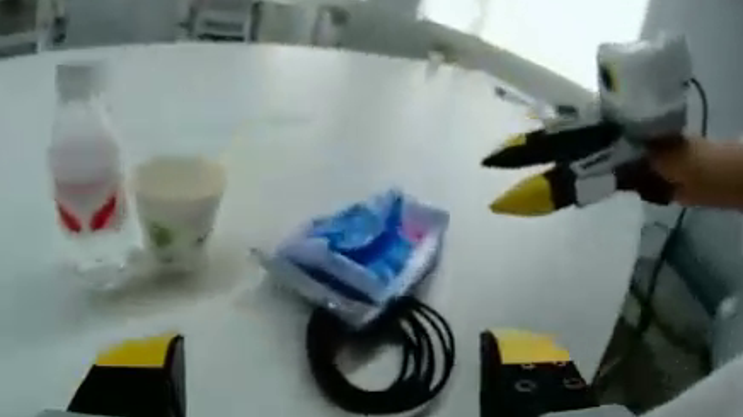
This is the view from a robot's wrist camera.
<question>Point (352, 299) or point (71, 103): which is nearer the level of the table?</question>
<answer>point (352, 299)</answer>
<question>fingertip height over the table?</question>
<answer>approx. 12.8 cm</answer>
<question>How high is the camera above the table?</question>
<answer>approx. 23.4 cm</answer>
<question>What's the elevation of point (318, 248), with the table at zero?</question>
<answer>approx. 6.0 cm</answer>
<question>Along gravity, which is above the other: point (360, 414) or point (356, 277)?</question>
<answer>point (356, 277)</answer>
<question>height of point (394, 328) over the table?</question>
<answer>approx. 0.0 cm</answer>
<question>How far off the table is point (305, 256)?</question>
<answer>approx. 5.0 cm</answer>
